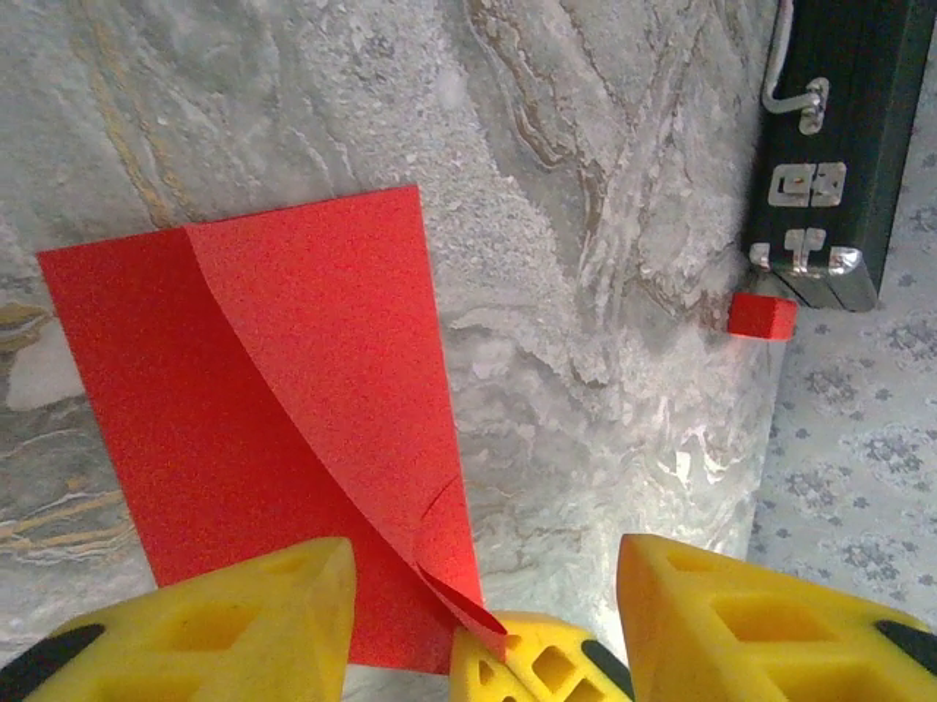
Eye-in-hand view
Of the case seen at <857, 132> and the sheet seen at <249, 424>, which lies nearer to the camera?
The sheet
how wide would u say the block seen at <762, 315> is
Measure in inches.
~1.2 in
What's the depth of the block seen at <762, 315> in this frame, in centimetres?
~39.7 cm
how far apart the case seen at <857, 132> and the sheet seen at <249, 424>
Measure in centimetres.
~38.7 cm
